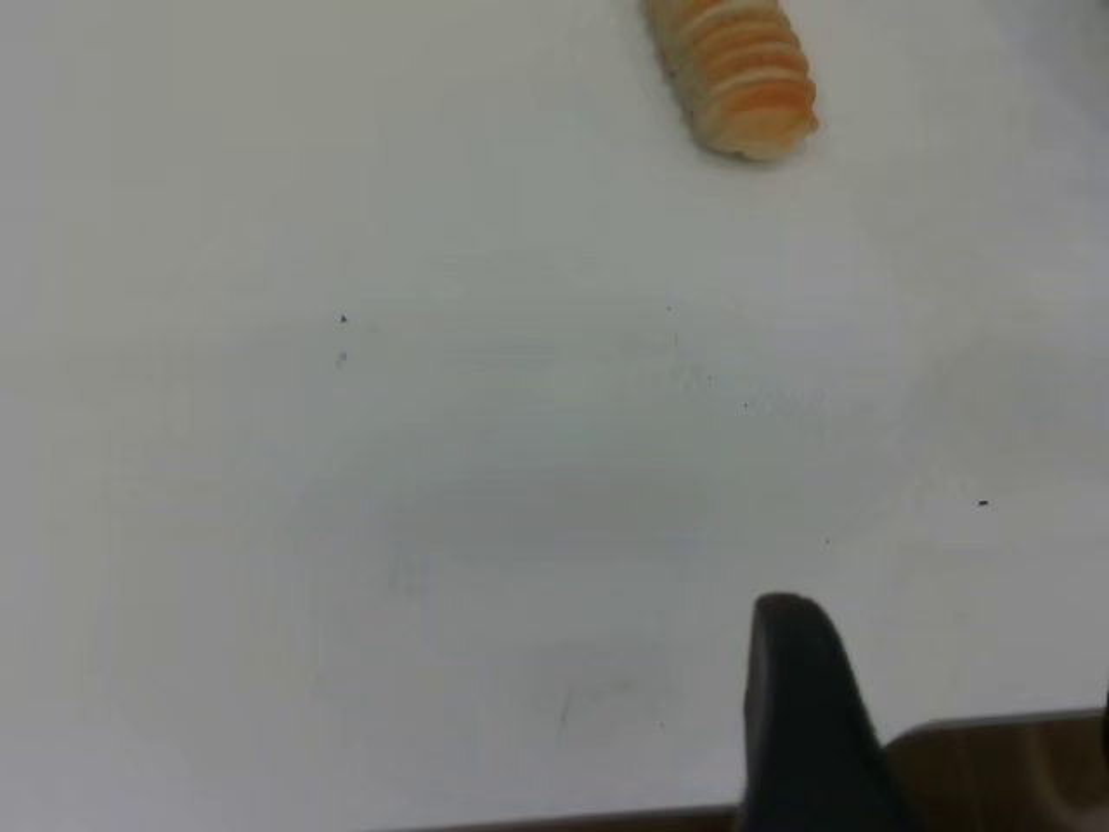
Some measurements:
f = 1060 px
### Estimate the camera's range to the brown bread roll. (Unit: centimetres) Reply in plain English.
About 51.8 cm.

